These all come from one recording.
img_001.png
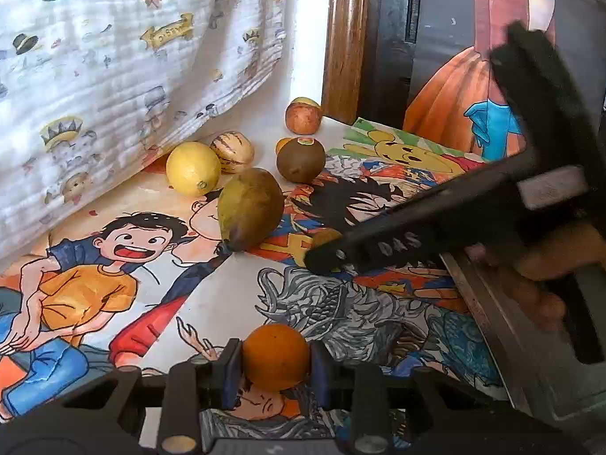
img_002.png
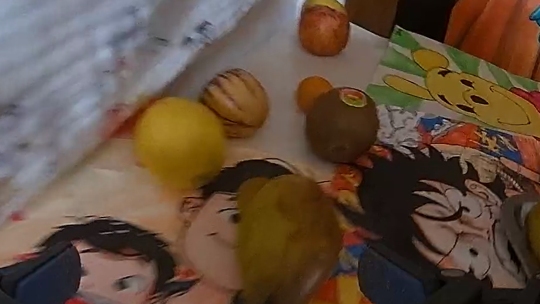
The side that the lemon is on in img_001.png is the left.
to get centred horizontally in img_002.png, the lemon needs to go right.
